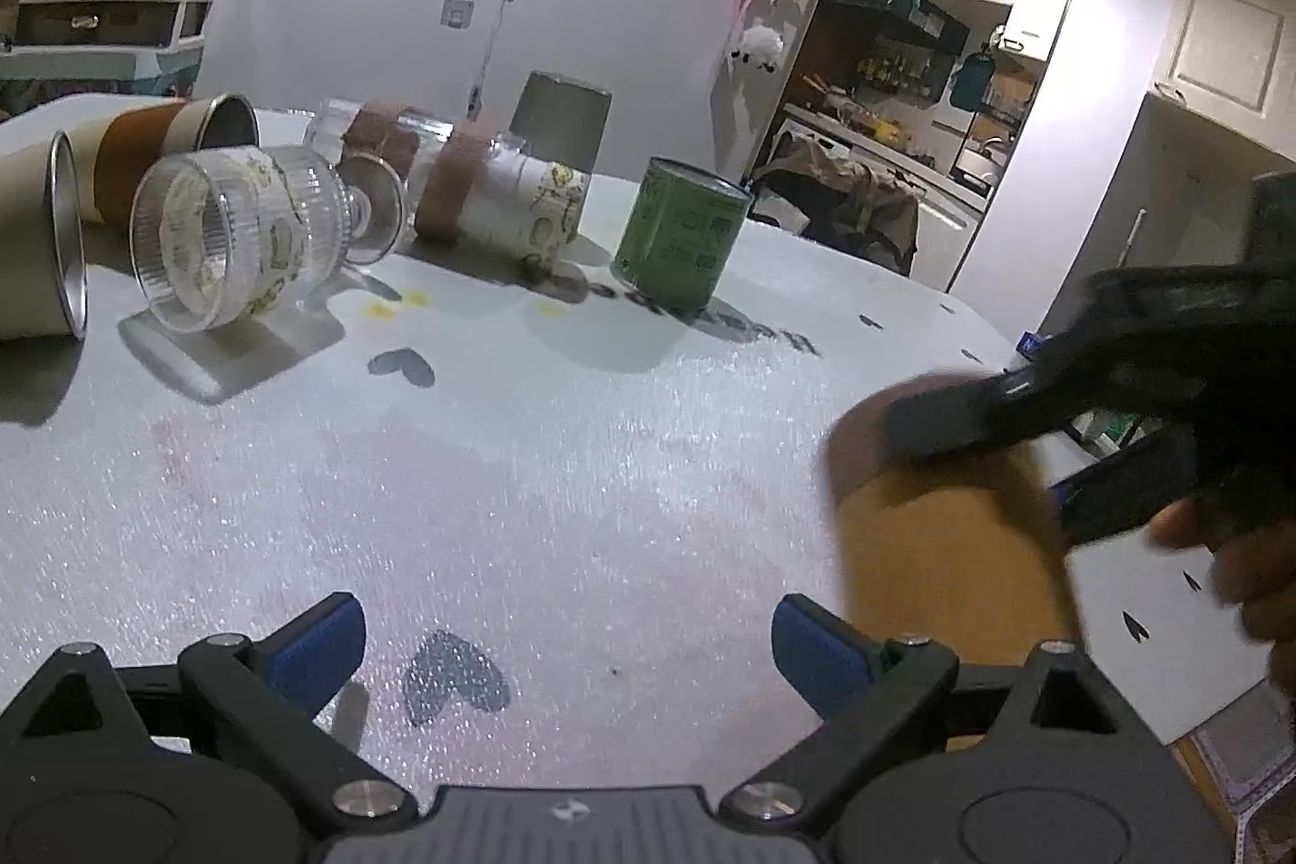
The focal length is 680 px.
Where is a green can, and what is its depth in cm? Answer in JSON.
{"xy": [680, 245], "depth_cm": 41.5}
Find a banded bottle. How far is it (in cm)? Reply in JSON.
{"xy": [471, 191], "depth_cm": 37.1}
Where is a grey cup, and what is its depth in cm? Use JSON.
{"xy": [562, 127], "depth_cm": 43.3}
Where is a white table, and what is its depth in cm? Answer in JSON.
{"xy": [571, 490], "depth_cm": 25.0}
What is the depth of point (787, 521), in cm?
27.8
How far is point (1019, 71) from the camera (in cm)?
183.9
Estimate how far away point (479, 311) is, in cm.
34.8
